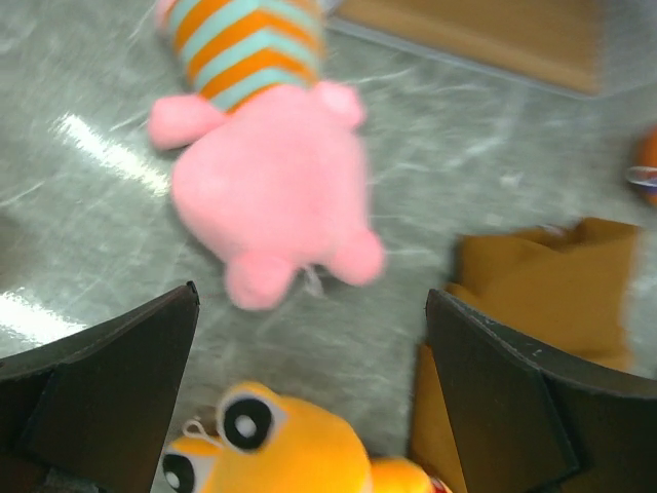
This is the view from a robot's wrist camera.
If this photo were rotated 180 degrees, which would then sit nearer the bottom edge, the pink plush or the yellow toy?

the pink plush

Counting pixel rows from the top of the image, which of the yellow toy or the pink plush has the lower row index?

the pink plush

